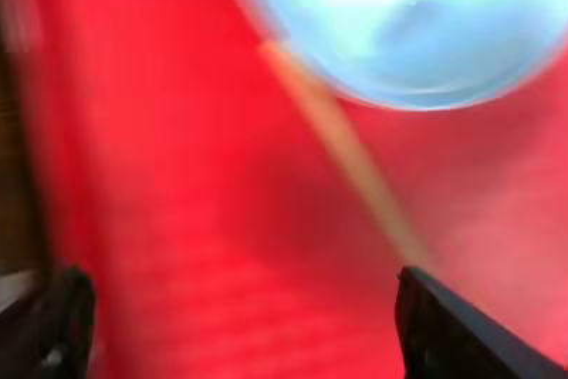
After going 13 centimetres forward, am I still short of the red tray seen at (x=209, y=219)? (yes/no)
No.

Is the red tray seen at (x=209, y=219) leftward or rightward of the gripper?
Left.

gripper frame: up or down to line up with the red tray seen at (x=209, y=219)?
Down.

